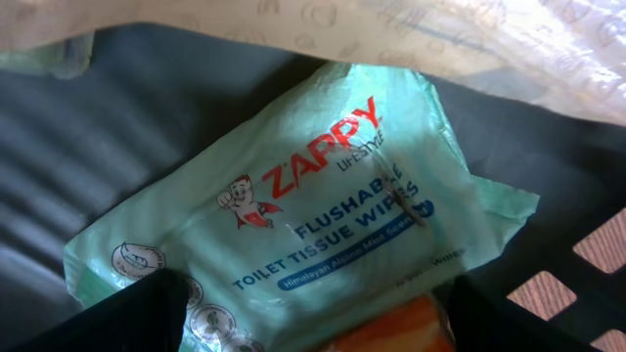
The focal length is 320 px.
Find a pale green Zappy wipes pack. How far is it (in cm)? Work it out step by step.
Location: (292, 225)
Edges: (229, 133), (357, 323)
Apparent size = sqrt((357 - 229)^2 + (323 - 133)^2) = 229 px
Actual size: about 6.6 cm
Distance from the camera = focal length * actual size / apparent size = 320 * 6.6 / 229 = 9.2 cm
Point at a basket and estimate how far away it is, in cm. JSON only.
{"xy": [108, 137], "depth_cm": 9.0}
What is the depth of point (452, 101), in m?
0.093
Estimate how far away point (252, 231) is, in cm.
8.5
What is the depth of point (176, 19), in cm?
6.9
